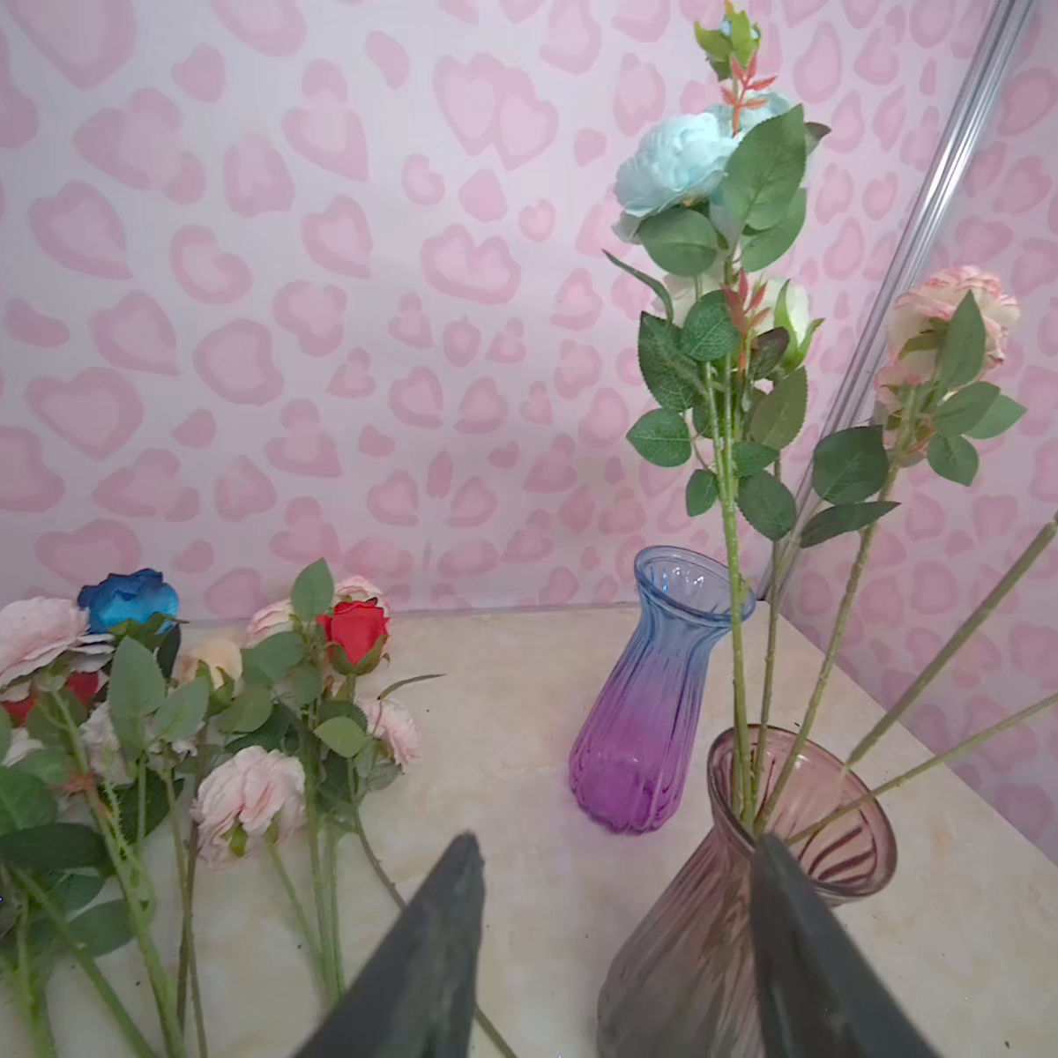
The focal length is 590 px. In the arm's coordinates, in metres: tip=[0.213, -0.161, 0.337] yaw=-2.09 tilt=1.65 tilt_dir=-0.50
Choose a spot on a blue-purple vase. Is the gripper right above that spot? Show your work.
Blue-purple vase: pixel (644, 716)
Where the gripper would land: below the image
Error right in the image ≈ 0.095 m
Error up in the image ≈ 0.319 m
Image right, in the arm's axes = (cos(yaw), sin(yaw)) = (cos(-2.09), sin(-2.09)) = (-0.496, -0.868)
Image up, in the arm's axes = (-sin(yaw), cos(yaw)) = (0.868, -0.496)
Move = error right × image right + error up × image up = 0.095 × (-0.496, -0.868) + 0.319 × (0.868, -0.496) = (0.230, -0.241) m
Target = tip + move = (0.213, -0.161) + (0.230, -0.241) = (0.443, -0.402) m
Distance to move = √(0.230² + (-0.241)²) = 0.333 m
Lined up (within 0.02 m)? 0.333 ≥ 0.02, so no
